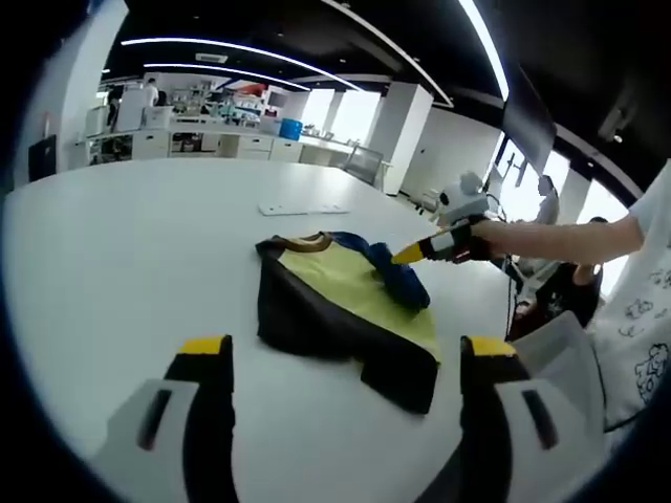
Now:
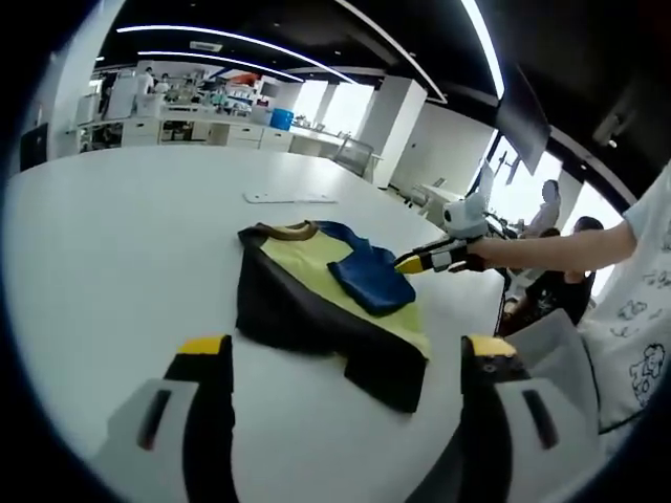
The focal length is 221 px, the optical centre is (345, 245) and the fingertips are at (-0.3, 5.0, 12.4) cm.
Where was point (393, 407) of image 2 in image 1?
[407, 408]
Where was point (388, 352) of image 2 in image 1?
[402, 357]
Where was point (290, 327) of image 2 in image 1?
[307, 334]
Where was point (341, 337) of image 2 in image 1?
[356, 343]
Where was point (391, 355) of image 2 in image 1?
[405, 360]
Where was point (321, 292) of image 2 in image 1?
[336, 301]
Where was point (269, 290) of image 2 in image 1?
[286, 300]
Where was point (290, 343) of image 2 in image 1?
[308, 349]
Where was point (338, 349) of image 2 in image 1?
[355, 355]
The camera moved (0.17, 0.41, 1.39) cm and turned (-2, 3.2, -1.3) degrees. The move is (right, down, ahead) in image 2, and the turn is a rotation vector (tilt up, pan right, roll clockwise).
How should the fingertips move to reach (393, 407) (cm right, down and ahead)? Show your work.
Same point in image 1: (407, 408)
Lens distortion: too large to triangulate
Depth by eye ~ 19.5 cm
Right of the camera ~ 5.5 cm
Down from the camera ~ 18.2 cm
Offset = (right, down, depth) - fingertips = (5.5, 18.2, 19.5) - (-0.3, 5.0, 12.4) = (5.8, 13.2, 7.1) cm
Between the fingers? no
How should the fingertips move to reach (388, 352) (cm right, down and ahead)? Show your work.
Same point in image 1: (402, 357)
Lens distortion: too large to triangulate
Depth by eye ~ 21.8 cm
Right of the camera ~ 4.7 cm
Down from the camera ~ 11.7 cm
Offset = (right, down, depth) - fingertips = (4.7, 11.7, 21.8) - (-0.3, 5.0, 12.4) = (5.0, 6.7, 9.4) cm
Between the fingers? no
